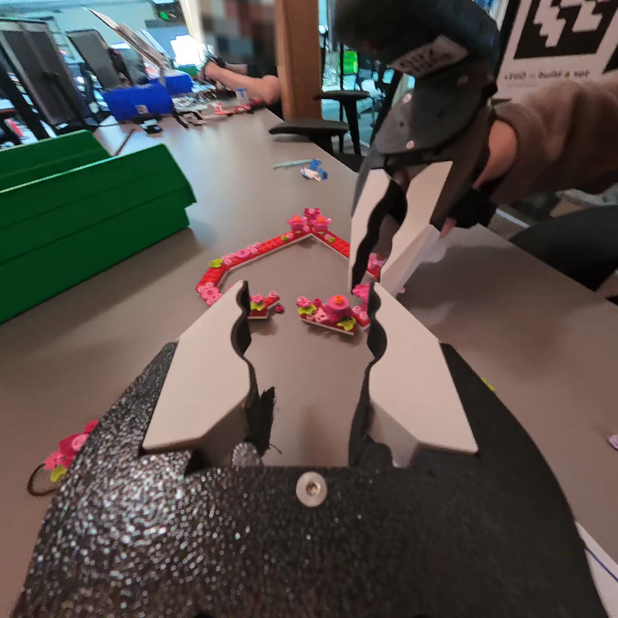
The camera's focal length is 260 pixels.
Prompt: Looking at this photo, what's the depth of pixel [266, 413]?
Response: about 6.8 in

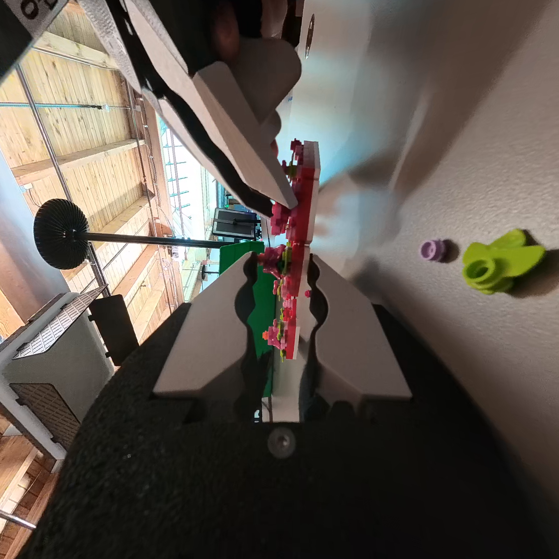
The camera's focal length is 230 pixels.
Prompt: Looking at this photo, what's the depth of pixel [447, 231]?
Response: about 2.8 in

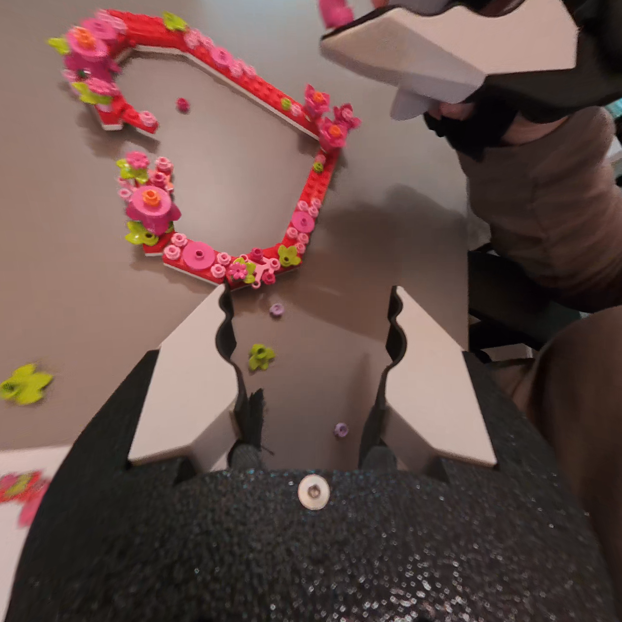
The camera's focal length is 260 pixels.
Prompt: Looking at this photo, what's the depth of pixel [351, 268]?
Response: about 7.7 in

